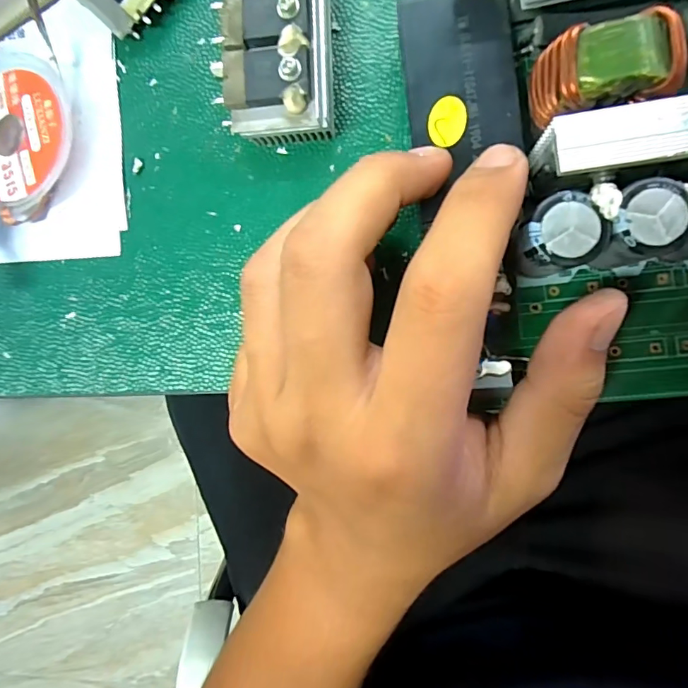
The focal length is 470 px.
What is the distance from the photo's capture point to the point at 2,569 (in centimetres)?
111.6

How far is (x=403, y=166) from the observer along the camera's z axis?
10.9 cm

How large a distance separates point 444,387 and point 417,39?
9.8 centimetres

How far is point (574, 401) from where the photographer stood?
12.0 centimetres

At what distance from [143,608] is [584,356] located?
1.184 m

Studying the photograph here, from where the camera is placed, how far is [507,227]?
0.333ft

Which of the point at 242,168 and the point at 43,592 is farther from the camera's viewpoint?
the point at 43,592

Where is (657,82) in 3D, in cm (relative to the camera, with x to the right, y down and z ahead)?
(7.3, -6.1, 10.6)

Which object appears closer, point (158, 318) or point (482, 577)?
point (158, 318)

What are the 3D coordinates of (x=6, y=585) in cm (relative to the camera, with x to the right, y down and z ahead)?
(-76.4, 54.2, 108.1)

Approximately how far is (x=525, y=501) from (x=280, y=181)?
0.124 m

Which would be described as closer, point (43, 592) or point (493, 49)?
point (493, 49)

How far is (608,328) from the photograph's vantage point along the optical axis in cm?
11.2

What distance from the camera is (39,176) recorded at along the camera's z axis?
0.151 metres

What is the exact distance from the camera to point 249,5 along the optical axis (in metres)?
0.136

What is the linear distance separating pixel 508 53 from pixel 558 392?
0.303 ft

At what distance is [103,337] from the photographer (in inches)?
6.40

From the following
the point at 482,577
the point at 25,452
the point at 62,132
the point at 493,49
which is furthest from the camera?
the point at 25,452

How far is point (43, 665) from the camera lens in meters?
1.094

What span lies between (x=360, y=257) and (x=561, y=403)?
6.5 cm

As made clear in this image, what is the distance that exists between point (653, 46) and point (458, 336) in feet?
0.270

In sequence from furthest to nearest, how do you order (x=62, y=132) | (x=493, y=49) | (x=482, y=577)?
(x=482, y=577)
(x=62, y=132)
(x=493, y=49)

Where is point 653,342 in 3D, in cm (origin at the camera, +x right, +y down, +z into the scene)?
(8.9, -0.1, 13.6)
